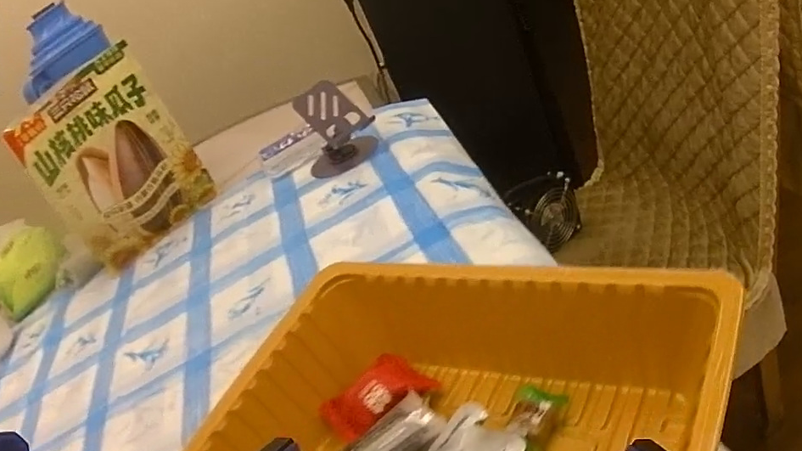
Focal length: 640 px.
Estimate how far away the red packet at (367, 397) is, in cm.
41.0
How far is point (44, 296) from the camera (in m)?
0.812
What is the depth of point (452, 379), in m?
0.402
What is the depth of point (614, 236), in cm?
98.2
